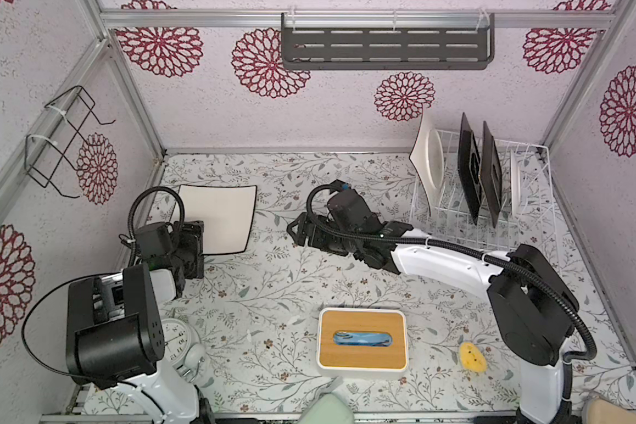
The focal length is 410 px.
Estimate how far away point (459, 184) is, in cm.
93.5
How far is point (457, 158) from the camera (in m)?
0.92
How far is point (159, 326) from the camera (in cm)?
51.9
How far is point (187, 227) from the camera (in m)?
0.90
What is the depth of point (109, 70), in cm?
102.0
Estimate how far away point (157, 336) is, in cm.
50.1
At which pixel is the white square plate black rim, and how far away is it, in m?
(427, 155), 0.973 m
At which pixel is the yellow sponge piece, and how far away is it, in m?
(469, 353), 0.839 m
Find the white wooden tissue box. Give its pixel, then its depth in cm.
(363, 340), 85.8 cm
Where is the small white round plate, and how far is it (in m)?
(515, 174), 0.998 m
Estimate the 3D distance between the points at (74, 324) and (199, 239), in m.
0.41
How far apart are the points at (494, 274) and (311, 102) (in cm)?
77.1
